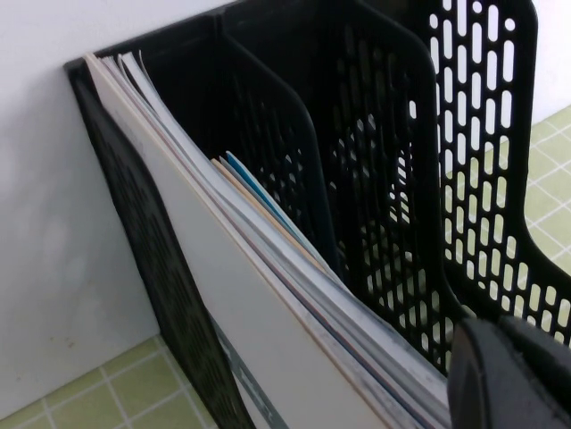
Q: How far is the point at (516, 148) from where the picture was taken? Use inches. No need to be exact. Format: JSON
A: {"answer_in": 14}
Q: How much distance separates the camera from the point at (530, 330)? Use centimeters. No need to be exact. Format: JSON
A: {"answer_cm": 11}
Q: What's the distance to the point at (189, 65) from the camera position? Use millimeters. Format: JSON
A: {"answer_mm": 299}
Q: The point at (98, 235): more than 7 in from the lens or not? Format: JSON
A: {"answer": true}
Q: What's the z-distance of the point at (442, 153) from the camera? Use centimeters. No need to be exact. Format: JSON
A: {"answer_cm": 41}
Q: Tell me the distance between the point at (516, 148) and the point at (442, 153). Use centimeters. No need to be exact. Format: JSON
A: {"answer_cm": 7}
